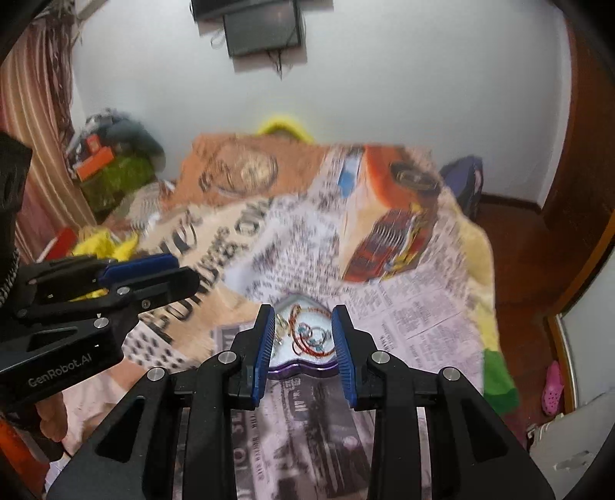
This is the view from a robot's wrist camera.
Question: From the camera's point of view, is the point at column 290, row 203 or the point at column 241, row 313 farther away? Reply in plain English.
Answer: The point at column 290, row 203 is the more distant one.

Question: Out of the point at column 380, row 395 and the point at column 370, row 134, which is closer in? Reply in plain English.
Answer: That would be the point at column 380, row 395.

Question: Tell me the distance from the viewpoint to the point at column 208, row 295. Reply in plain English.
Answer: I'd estimate 29.0 centimeters.

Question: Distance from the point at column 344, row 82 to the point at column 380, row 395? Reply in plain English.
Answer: I get 137.1 centimeters.

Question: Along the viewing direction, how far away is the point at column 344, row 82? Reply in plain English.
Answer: About 101.1 centimeters.

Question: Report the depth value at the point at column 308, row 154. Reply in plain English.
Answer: It's 72.8 centimeters away.

